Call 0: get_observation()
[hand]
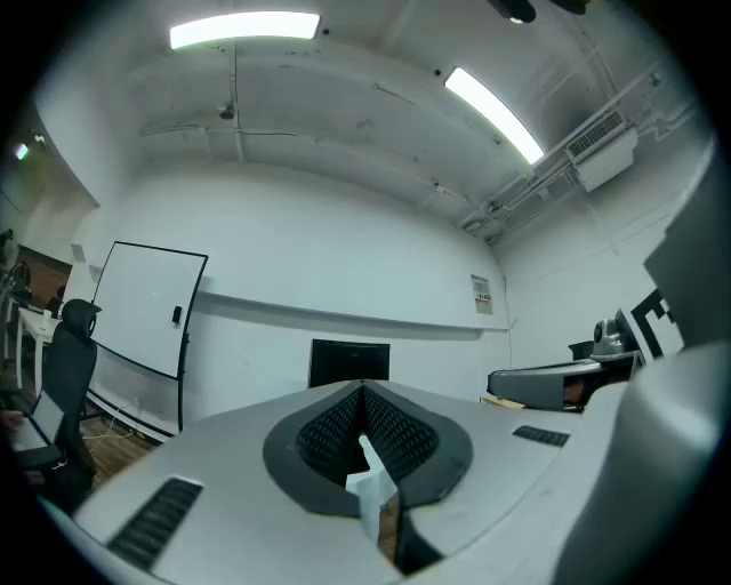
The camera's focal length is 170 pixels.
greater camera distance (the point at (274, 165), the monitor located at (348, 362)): The point at (274, 165)
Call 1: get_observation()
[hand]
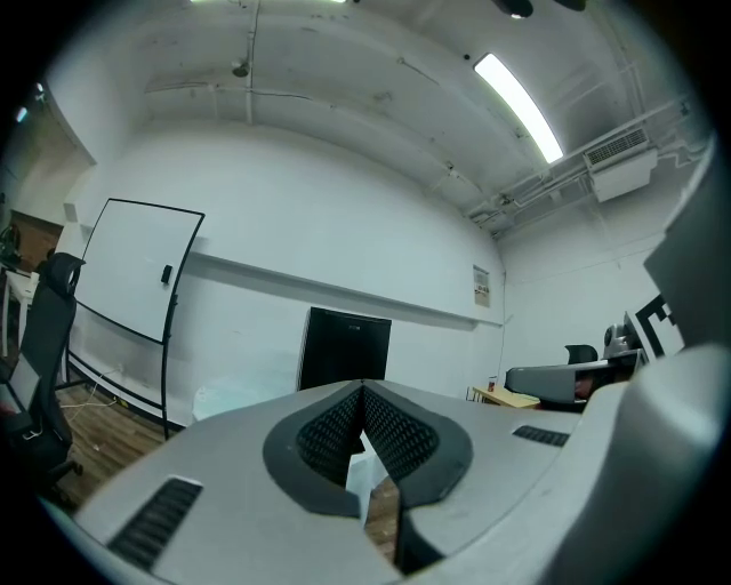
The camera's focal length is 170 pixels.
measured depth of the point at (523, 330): 1.97 m
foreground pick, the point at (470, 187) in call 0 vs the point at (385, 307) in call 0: The point at (385, 307) in call 0
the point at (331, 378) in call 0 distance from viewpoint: 0.77 m
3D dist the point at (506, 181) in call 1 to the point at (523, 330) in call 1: 2.11 m
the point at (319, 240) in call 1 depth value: 1.33 m
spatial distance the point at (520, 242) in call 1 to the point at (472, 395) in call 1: 2.56 m
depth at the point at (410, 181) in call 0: 1.82 m
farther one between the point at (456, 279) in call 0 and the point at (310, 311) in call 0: The point at (456, 279) in call 0
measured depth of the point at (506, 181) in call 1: 1.63 m
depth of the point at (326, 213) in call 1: 1.39 m
